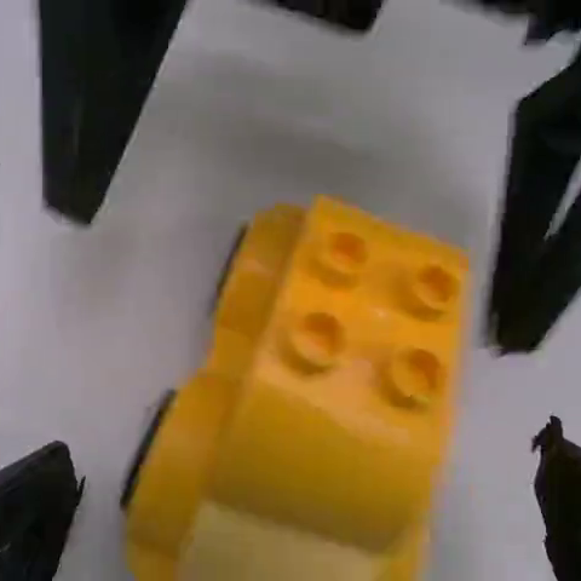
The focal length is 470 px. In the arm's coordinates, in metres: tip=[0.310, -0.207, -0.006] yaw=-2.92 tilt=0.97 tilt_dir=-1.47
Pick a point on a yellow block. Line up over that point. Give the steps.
Yellow block: at (292, 460)
Spot straight below the gripper: (306, 466)
Gap right in the image: about -0.007 m
Gap up in the image: about -0.003 m
Image right, in the arm's axes = (cos(yaw), sin(yaw)) = (cos(-2.92), sin(-2.92)) = (-0.976, -0.220)
Image up, in the arm's axes = (-sin(yaw), cos(yaw)) = (0.220, -0.976)
Move = gap right * image right + gap up * image up = -0.007 * (-0.976, -0.220) + (-0.003) * (0.220, -0.976) = (0.006, 0.004) m
New position = tip + move = (0.310, -0.207) + (0.006, 0.004) = (0.316, -0.203) m
Distance to move = sqrt(0.006^2 + 0.004^2) = 0.007 m
Lined up to begin with (within 0.02 m)? 0.007 < 0.02, so yes
